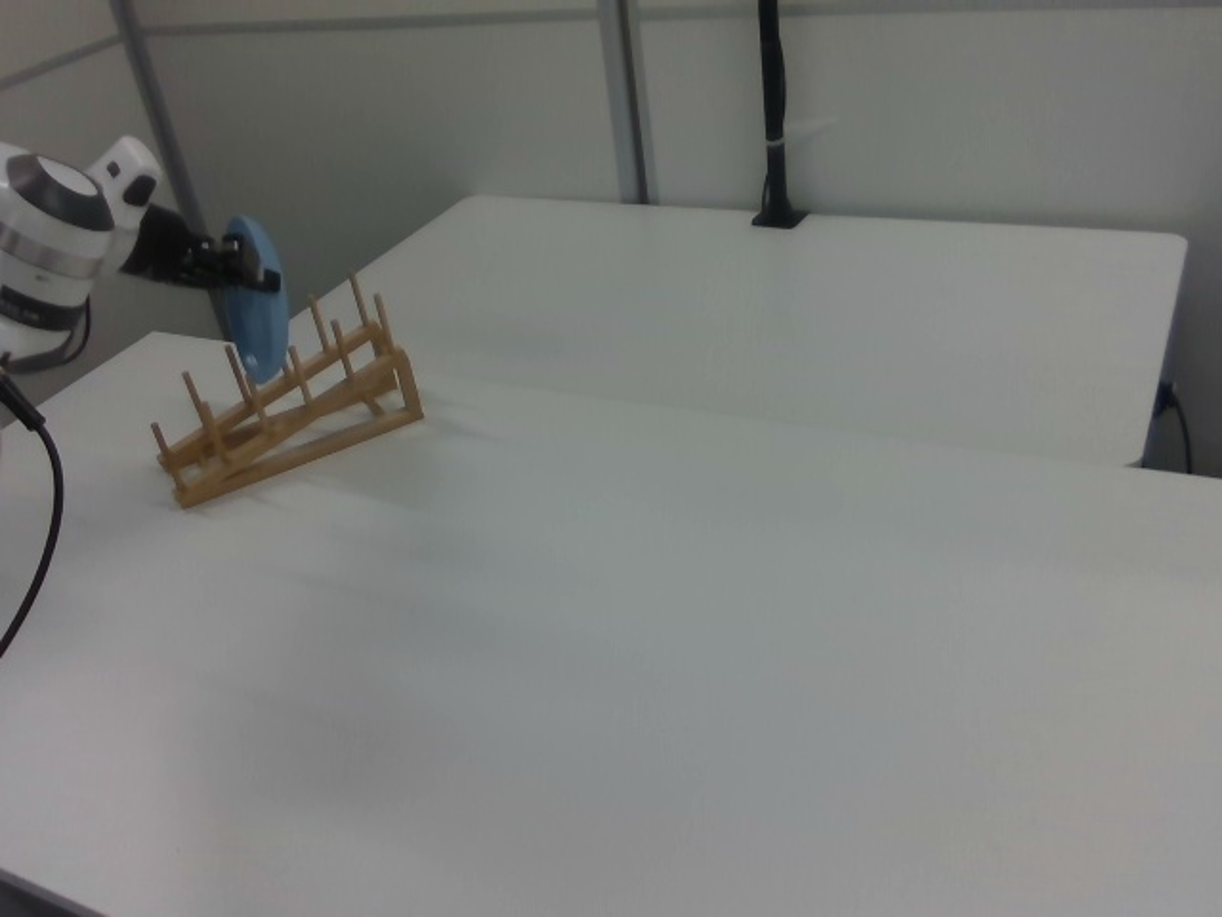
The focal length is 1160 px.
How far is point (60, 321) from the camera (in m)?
1.01
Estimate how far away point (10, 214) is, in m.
0.96
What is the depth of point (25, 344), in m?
0.98
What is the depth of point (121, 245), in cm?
110.1
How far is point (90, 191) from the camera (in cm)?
100.0
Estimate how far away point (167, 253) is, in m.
1.14
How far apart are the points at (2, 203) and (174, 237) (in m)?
0.20
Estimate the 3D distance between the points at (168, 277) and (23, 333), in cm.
20.1
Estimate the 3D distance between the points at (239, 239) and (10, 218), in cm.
25.0
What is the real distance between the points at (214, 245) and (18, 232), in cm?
23.5
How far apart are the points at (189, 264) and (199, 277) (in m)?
0.02
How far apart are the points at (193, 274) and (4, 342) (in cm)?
28.2
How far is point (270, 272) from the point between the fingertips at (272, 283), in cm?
2.4
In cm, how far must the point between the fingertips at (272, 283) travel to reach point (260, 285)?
2.6
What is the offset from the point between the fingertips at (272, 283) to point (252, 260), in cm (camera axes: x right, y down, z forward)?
-0.3, -1.5, -5.9
